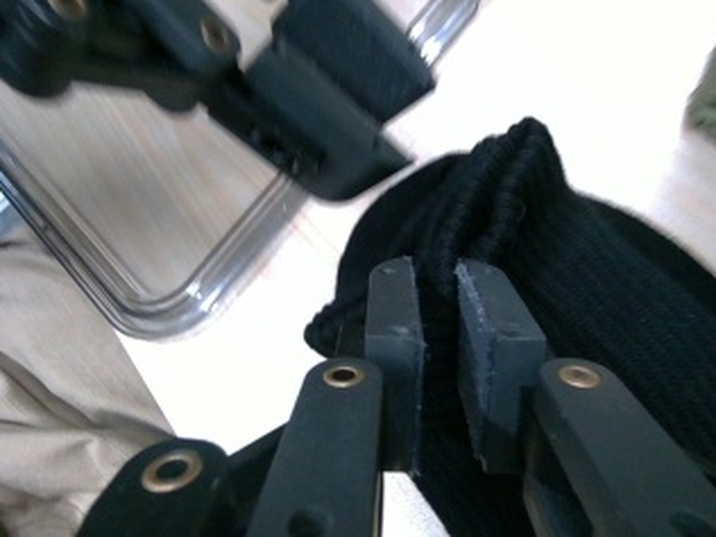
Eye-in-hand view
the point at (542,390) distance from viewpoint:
63 mm
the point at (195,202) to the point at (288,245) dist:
45 mm
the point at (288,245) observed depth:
169 mm
